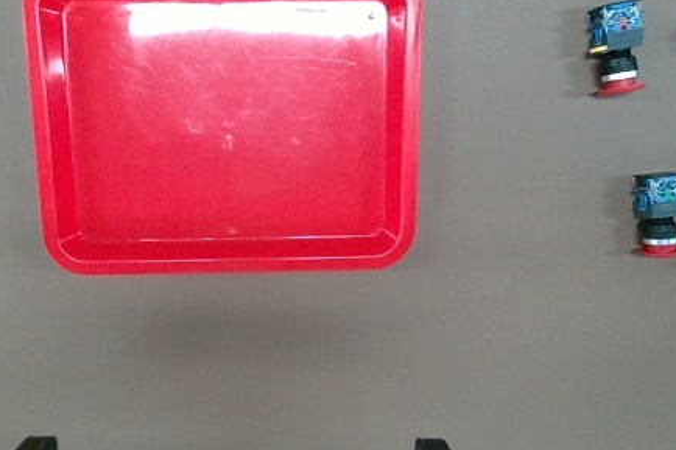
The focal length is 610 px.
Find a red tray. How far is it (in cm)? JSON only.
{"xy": [226, 116], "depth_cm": 54.3}
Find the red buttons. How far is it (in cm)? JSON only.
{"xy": [617, 47], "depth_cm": 51.8}
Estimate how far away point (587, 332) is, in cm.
59.9
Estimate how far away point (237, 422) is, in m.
0.605
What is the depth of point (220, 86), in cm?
53.8
